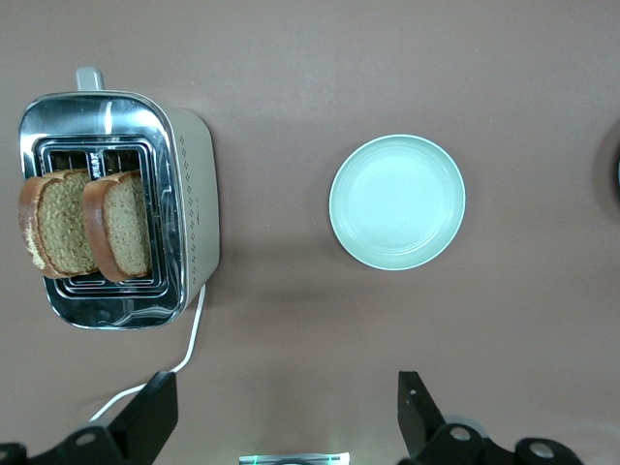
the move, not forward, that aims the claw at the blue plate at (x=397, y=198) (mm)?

136mm right, 85mm up

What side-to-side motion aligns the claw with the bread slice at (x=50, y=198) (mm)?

234mm left

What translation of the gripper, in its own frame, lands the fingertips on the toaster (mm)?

198mm left, 148mm up, 210mm forward

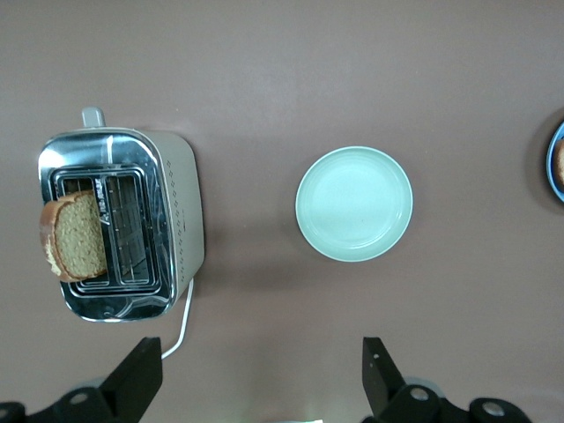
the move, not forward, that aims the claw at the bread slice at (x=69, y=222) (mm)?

241mm left, 33mm up

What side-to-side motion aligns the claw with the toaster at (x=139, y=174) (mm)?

165mm left

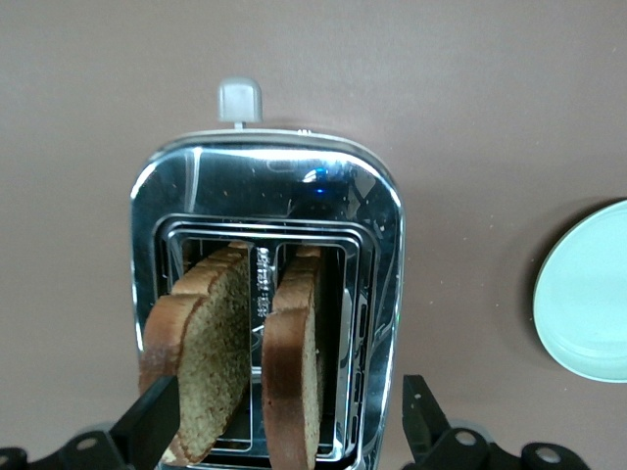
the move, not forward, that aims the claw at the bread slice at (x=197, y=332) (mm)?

49mm left, 14mm up

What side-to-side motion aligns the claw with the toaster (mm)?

10mm left

